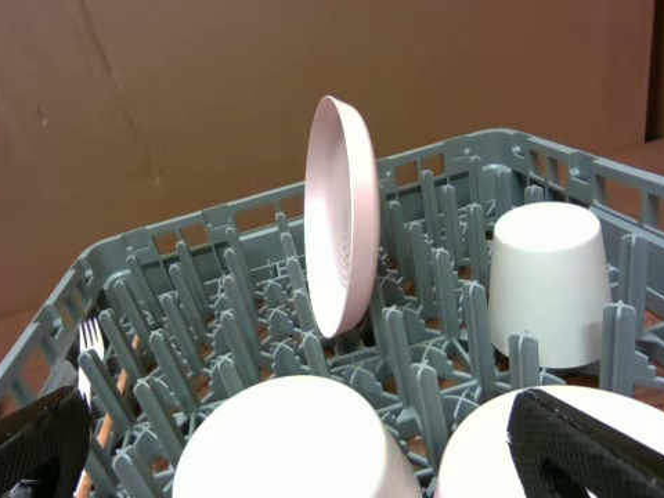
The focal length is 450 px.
camera range to the spot at pixel (587, 446): 7.4 centimetres.
the spot at pixel (74, 161) distance to camera: 54.5 centimetres.
direct distance the spot at pixel (74, 161)–the spot at pixel (289, 476): 52.4 centimetres.
camera range to the spot at pixel (181, 444): 29.3 centimetres.
